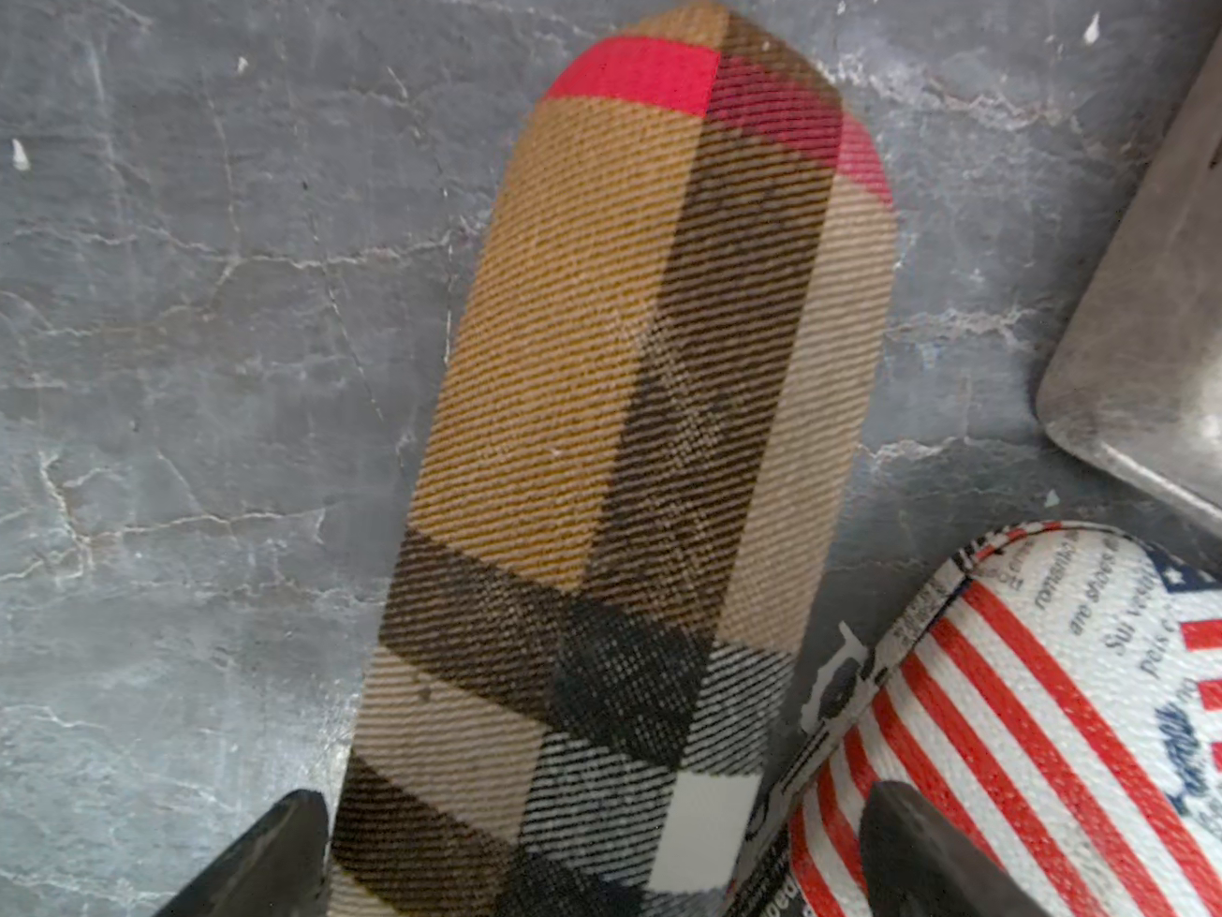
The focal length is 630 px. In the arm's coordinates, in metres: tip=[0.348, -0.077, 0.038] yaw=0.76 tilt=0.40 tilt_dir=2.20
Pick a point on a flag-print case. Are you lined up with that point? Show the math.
Flag-print case: at (1063, 720)
Where the gripper would land: (596, 834)
Offset right in the picture ~ 0.070 m
Offset up in the picture ~ 0.017 m
Picture right, in the arm's axes = (cos(yaw), sin(yaw)) = (cos(0.76), sin(0.76)) = (0.725, 0.689)
Picture up, in the arm's axes = (-sin(yaw), cos(yaw)) = (-0.689, 0.725)
Move = offset right * picture right + offset up * picture up = 0.070 * (0.725, 0.689) + 0.017 * (-0.689, 0.725) = (0.039, 0.061) m
Target = tip + move = (0.348, -0.077) + (0.039, 0.061) = (0.387, -0.016) m
Distance to move = sqrt(0.039**2 + 0.061**2) = 0.072 m
Lined up (within 0.02 m)? 0.072 >= 0.02, so no
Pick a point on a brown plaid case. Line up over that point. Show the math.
Brown plaid case: at (625, 525)
Where the gripper would land: (596, 834)
Offset right in the picture ~ 0.004 m
Offset up in the picture ~ 0.046 m
Picture right, in the arm's axes = (cos(yaw), sin(yaw)) = (cos(0.76), sin(0.76)) = (0.725, 0.689)
Picture up, in the arm's axes = (-sin(yaw), cos(yaw)) = (-0.689, 0.725)
Move = offset right * picture right + offset up * picture up = 0.004 * (0.725, 0.689) + 0.046 * (-0.689, 0.725) = (-0.029, 0.036) m
Target = tip + move = (0.348, -0.077) + (-0.029, 0.036) = (0.319, -0.041) m
Distance to move = sqrt((-0.029)**2 + 0.036**2) = 0.046 m
Lined up to begin with (within 0.02 m)? 0.046 >= 0.02, so no
